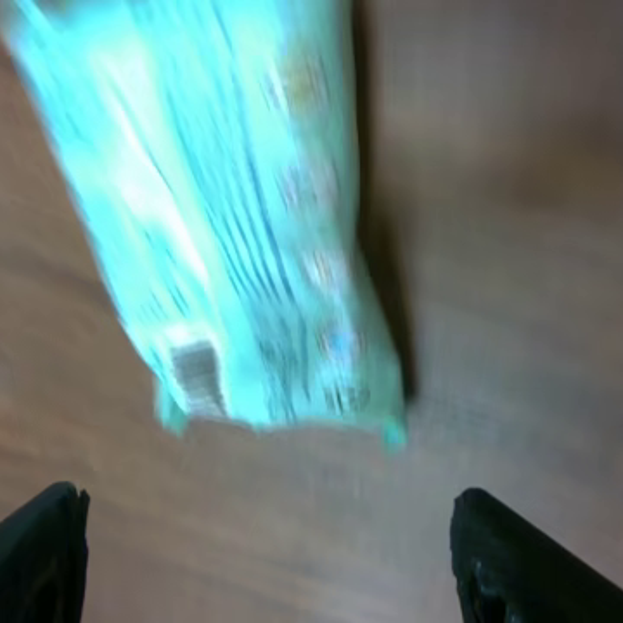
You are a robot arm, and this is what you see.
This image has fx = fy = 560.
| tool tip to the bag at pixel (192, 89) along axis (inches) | 1.8 |
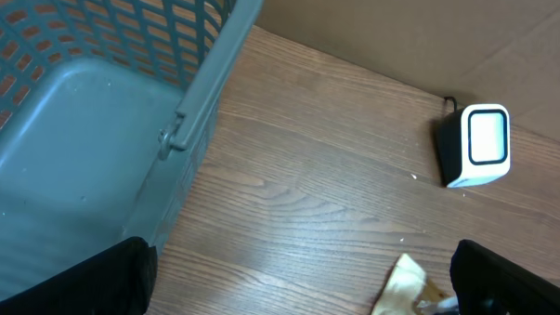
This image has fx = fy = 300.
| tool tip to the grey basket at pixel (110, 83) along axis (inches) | 14.1 |
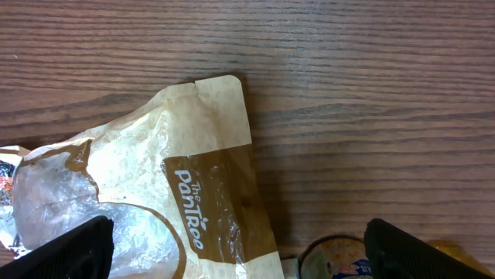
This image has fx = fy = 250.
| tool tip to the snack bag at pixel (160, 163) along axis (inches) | 2.5 |
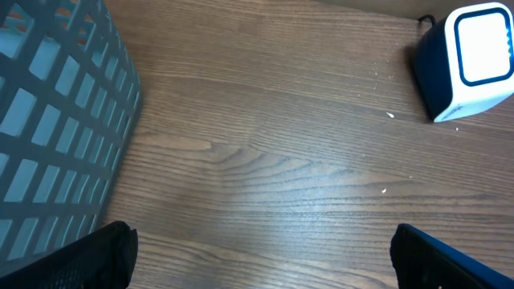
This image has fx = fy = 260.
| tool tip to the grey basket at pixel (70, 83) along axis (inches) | 4.3 |
